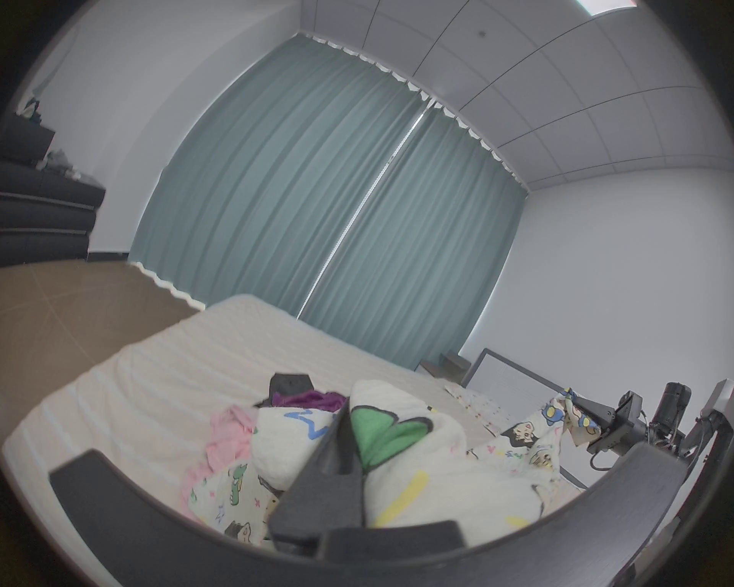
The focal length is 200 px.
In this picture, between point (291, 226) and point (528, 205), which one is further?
point (528, 205)

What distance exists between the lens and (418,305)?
174.8 centimetres

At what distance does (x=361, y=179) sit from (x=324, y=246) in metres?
0.627

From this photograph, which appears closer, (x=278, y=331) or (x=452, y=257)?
(x=278, y=331)

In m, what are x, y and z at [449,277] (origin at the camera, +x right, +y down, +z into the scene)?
(0.793, -0.156, 1.784)

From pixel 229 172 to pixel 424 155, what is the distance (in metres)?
1.662

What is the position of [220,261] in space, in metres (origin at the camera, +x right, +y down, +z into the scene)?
(-1.116, -0.248, 1.302)

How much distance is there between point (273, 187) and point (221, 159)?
0.540 meters

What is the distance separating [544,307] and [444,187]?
139.5 centimetres

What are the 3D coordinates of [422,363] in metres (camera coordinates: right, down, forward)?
(0.579, 0.704, 1.900)

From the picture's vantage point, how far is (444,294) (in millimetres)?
1802

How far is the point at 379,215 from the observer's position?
5.047 ft

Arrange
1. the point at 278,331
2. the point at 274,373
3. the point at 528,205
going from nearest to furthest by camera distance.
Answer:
1. the point at 274,373
2. the point at 278,331
3. the point at 528,205

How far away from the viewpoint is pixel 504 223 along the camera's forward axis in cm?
186.7

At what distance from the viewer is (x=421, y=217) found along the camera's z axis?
5.335 feet

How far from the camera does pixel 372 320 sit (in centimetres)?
165.5

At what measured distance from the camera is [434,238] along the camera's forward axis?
1686mm

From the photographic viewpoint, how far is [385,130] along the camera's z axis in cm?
142.7

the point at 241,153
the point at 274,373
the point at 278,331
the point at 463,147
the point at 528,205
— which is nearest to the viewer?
the point at 274,373

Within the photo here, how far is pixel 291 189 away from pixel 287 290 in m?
0.777

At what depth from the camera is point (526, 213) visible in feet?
6.095

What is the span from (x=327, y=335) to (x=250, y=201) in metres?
1.153

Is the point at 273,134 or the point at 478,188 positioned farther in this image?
the point at 478,188
